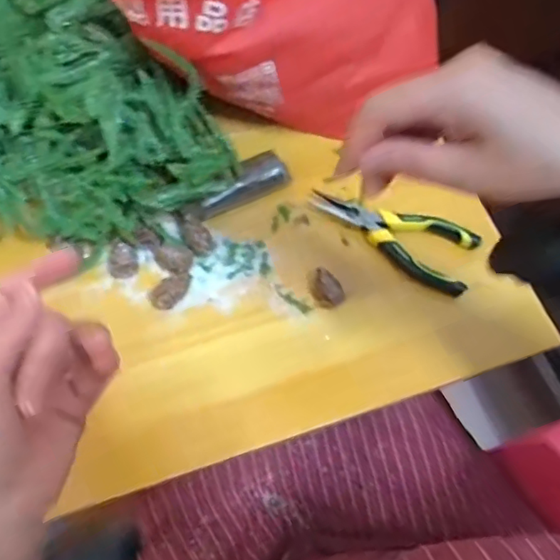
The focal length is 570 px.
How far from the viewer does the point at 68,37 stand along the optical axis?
46.0cm

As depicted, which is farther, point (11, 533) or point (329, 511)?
point (329, 511)

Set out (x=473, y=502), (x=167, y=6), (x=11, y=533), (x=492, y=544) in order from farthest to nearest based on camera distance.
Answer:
(x=473, y=502) → (x=167, y=6) → (x=492, y=544) → (x=11, y=533)

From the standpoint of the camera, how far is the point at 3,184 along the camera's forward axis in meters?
0.463

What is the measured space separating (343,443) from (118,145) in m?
0.310

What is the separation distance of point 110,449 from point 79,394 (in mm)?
211

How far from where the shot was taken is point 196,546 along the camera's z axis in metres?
0.459

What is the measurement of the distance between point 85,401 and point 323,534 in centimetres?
28.1

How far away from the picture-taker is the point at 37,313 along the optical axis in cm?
26.0

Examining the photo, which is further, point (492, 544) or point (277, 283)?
point (277, 283)

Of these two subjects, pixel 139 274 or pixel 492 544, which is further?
pixel 139 274

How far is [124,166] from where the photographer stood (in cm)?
45.8

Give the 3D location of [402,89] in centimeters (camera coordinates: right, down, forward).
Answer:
(5.6, -8.7, 25.9)

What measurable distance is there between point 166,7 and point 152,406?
12.65 inches

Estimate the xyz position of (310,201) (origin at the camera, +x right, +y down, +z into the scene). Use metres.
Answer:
(0.029, -0.074, 0.537)

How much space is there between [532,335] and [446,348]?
75 mm

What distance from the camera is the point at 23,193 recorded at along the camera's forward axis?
470 mm

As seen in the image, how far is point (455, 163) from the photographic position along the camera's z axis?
0.877ft

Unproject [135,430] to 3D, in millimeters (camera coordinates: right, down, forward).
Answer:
(-124, 130, 486)

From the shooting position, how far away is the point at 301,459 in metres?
0.498

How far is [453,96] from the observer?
0.827ft

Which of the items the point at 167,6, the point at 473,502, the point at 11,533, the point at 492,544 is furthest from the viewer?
the point at 473,502

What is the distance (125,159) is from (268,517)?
325 millimetres
